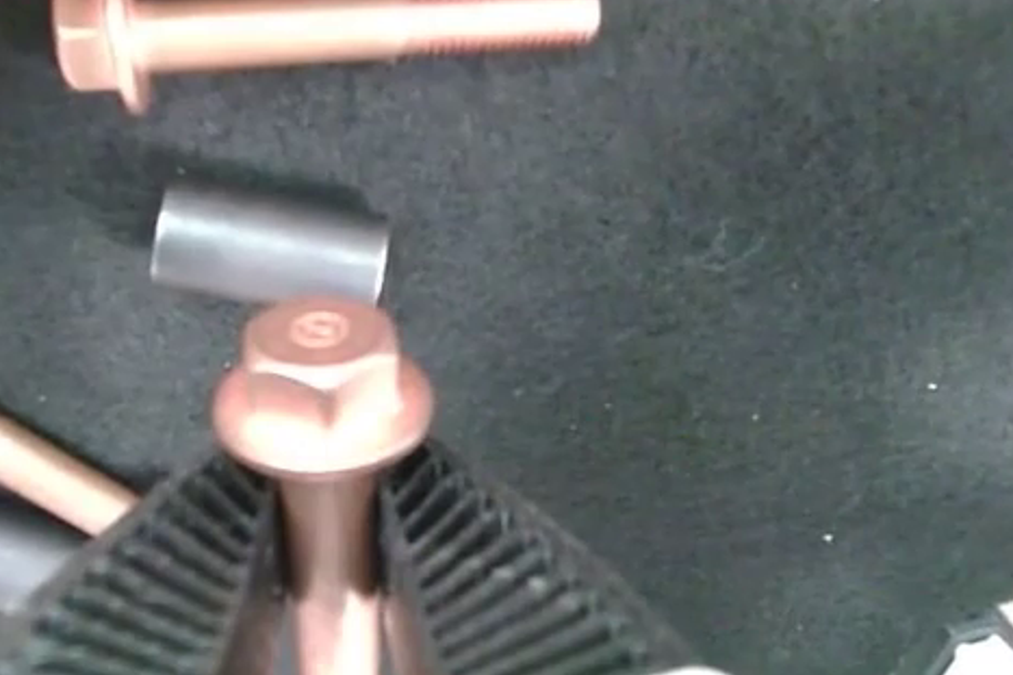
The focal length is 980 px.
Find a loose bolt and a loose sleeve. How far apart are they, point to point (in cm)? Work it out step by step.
Loose bolt: pixel (319, 20), depth ≈ 14.3 cm
Loose sleeve: pixel (270, 248), depth ≈ 15.8 cm
Offset across the image ≈ 3.4 cm
Depth offset = 15.8 - 14.3 = 1.5 cm
Total distance = √(offset across the image² + depth offset²) = √(3.4² + 1.5²) = 3.7 cm
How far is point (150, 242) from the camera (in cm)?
16.6
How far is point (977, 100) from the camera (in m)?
0.158
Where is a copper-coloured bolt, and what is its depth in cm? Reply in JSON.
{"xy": [319, 400], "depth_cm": 9.9}
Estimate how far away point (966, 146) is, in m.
0.162
